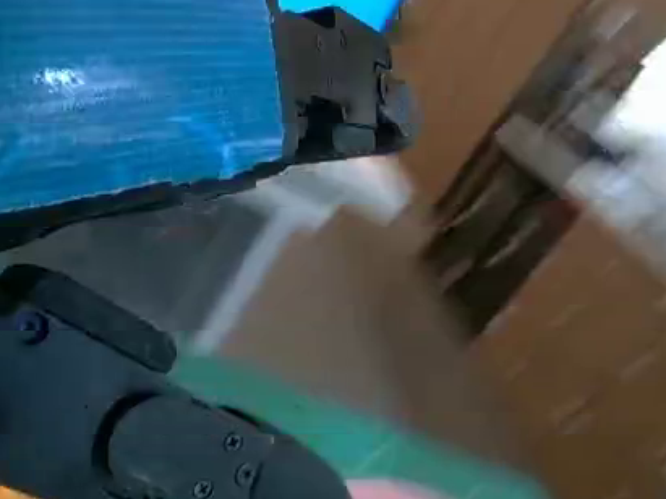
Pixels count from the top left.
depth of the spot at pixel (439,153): 324.5 centimetres.
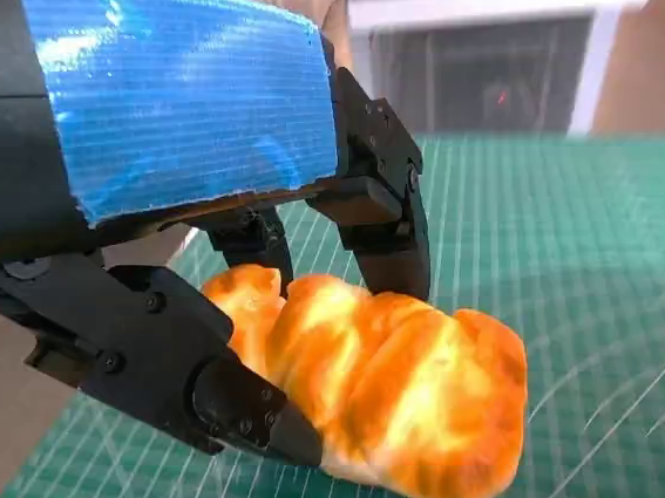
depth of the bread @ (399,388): 12.0 centimetres.
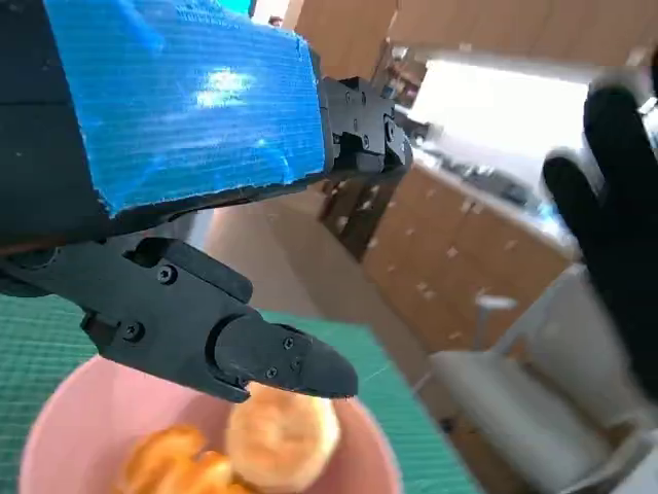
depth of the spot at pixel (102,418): 22.7 centimetres.
